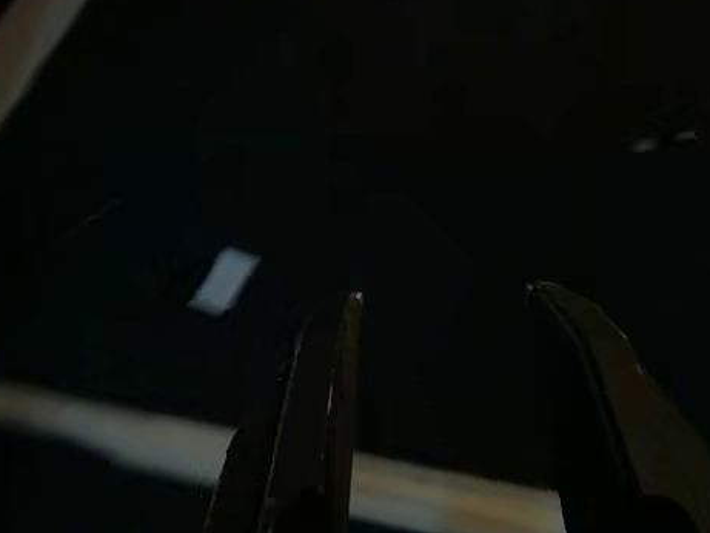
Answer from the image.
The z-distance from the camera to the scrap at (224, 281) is 86.7 centimeters.
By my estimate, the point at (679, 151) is 84.2 centimeters from the camera.
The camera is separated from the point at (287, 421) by 7.6 centimeters.
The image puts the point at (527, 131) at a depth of 89.2 centimeters.
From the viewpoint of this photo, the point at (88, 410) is 83.0 centimeters away.
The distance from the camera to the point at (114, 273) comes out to 90.2 centimeters.
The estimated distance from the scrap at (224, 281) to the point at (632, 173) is 58.1 centimeters.
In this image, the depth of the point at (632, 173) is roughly 83.8 centimeters.
